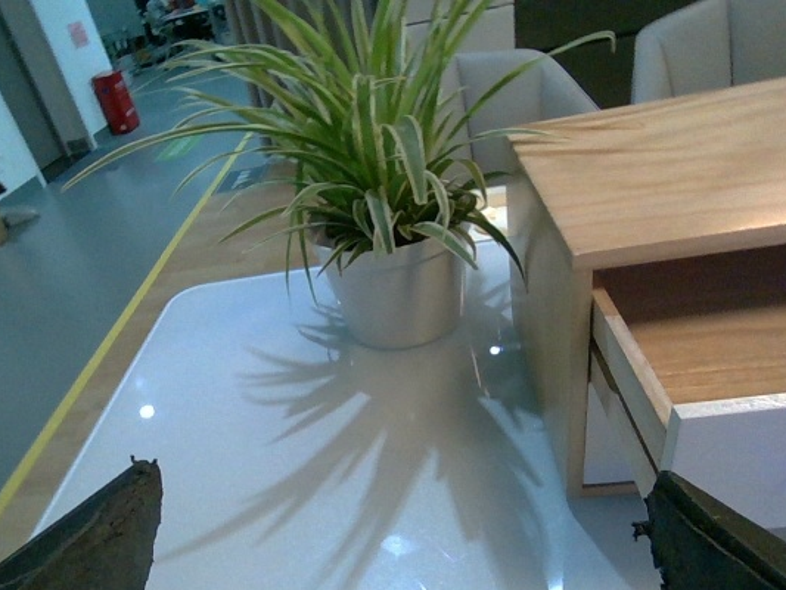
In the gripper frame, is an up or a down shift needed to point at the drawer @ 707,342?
Down.
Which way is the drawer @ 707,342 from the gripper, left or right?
Right.
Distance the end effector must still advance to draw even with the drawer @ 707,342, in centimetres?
23.8 cm.
